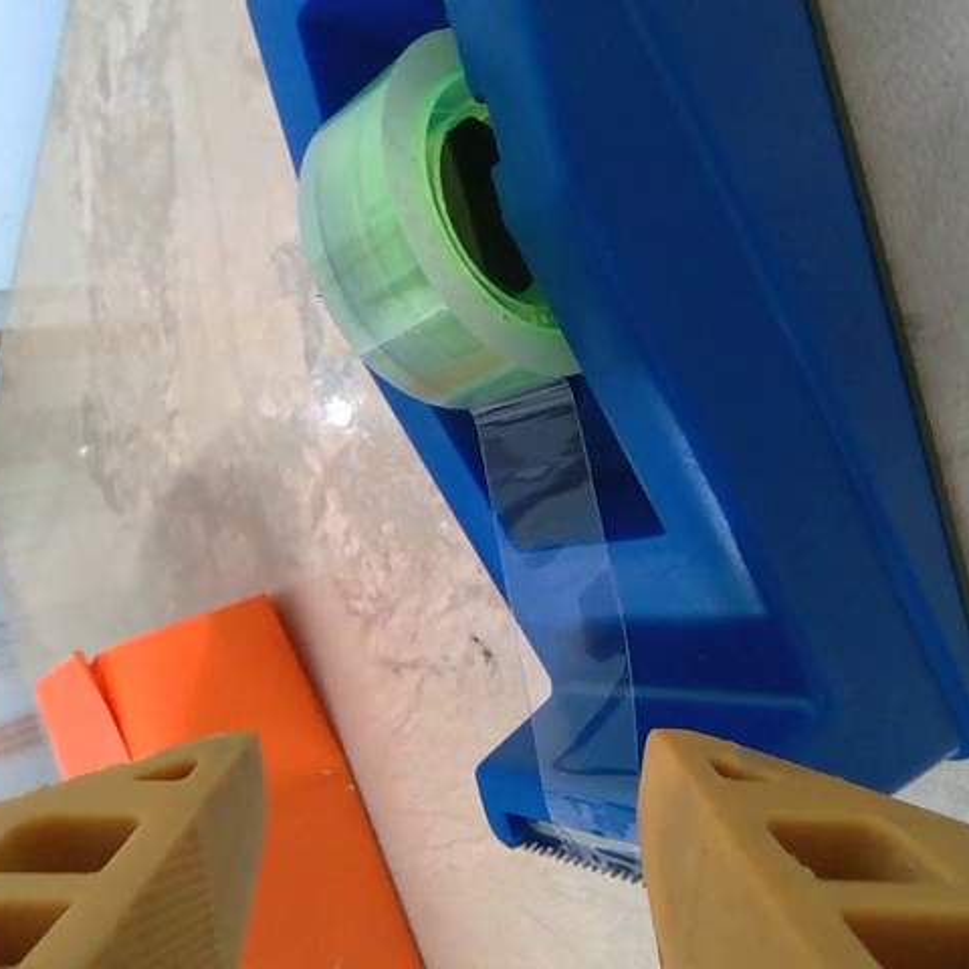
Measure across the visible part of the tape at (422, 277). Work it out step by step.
Real span ~ 9.5 cm
Edge pixels: (363, 91), (615, 801)
Span in pixels = sqrt((615 - 363)**2 + (801 - 91)**2) = 753 px
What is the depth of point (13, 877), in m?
0.061
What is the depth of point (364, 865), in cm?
29.1
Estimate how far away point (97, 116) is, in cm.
35.7
